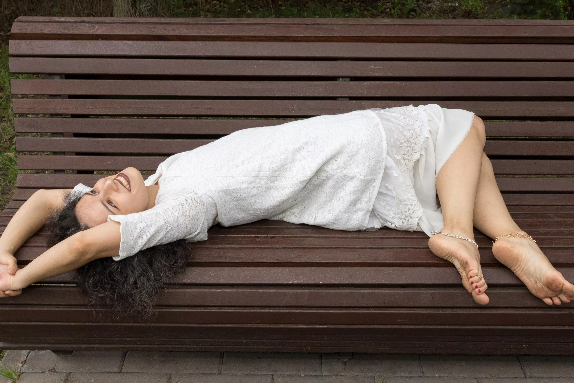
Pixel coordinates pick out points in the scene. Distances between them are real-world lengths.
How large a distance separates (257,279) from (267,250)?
0.16 metres

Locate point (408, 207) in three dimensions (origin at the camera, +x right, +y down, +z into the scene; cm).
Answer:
(52, 7, 257)

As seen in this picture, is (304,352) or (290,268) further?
(304,352)

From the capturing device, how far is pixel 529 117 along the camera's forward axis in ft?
10.3

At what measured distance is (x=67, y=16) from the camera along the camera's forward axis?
5711 mm

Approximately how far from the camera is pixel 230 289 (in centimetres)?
219

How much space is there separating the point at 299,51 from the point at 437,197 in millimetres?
1002

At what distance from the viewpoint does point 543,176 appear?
3.91m

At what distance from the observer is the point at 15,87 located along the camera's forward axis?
2933 mm

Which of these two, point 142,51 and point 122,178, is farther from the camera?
point 142,51

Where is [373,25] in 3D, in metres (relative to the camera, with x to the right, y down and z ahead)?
(0.44, -0.85, 3.03)

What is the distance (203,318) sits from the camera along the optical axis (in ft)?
7.33

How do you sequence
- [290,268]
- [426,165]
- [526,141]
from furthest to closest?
[526,141]
[426,165]
[290,268]

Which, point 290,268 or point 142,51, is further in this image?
point 142,51

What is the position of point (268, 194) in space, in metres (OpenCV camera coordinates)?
(-0.08, 0.01, 2.52)

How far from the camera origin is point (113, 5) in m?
4.70

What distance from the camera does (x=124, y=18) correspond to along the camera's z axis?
3.00 metres

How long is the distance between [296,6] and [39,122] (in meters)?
4.15

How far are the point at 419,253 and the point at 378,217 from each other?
33 centimetres

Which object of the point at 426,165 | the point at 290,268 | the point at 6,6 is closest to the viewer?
the point at 290,268

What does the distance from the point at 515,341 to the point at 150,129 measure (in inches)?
77.2

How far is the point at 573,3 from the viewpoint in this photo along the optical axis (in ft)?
15.1

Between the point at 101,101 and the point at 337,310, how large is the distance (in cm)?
165
